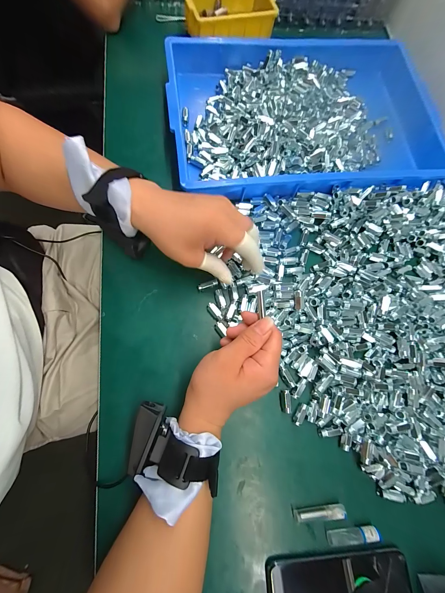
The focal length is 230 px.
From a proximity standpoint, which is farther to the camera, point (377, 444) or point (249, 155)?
point (249, 155)

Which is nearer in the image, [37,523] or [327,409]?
[327,409]

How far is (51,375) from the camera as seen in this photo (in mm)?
364

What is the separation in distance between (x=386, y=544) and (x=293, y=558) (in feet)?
0.37

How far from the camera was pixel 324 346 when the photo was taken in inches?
12.15

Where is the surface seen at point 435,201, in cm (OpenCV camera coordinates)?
(31.8, -13.9, 38.1)

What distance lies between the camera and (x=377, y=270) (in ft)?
1.19

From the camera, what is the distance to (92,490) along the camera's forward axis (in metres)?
0.48

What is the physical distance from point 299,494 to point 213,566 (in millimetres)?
120

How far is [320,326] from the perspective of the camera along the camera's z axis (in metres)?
0.31

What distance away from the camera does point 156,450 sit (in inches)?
8.61

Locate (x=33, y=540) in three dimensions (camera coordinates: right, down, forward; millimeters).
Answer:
(-366, 473, 395)

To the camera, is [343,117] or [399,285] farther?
[343,117]

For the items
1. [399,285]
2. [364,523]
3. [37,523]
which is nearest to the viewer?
[364,523]

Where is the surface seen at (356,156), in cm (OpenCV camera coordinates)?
(22.1, -22.7, 42.1)

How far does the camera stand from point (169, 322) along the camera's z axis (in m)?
0.31

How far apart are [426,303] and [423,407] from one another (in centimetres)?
13.7

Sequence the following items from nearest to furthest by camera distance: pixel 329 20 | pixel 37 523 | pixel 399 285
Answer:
pixel 399 285 < pixel 37 523 < pixel 329 20

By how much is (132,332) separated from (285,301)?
0.683 feet

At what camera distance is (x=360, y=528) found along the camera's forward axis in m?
0.25

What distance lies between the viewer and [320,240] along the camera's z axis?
1.200ft

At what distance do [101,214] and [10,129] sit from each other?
13.5cm

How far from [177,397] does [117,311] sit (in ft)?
0.45
